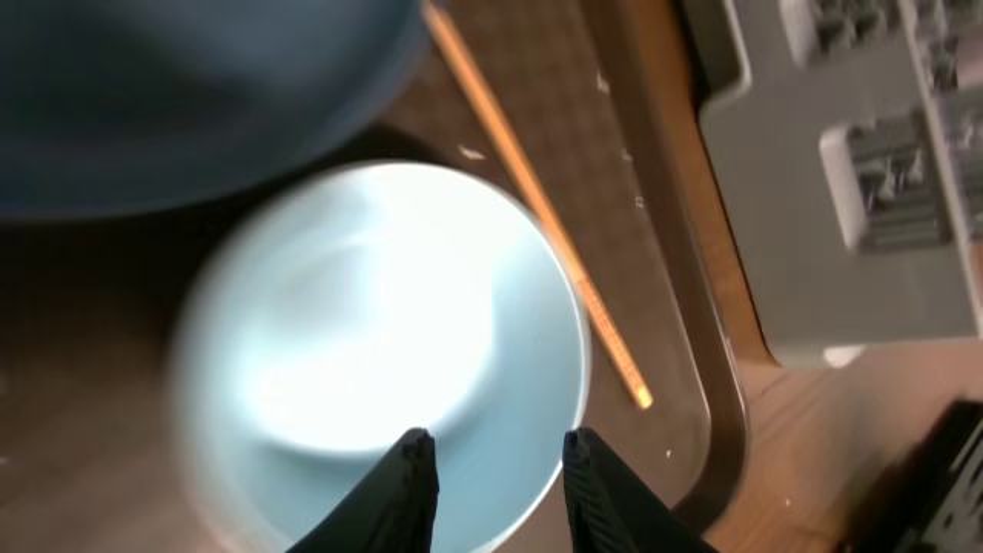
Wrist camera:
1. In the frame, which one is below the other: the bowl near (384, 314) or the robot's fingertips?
The robot's fingertips.
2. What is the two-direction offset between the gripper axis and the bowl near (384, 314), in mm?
Left: 40 mm, down: 21 mm.
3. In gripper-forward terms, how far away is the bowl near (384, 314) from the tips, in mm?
Approx. 89 mm.
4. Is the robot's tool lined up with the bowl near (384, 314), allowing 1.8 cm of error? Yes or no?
No
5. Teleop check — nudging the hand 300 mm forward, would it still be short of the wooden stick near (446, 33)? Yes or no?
No
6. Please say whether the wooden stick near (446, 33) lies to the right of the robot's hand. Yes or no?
No
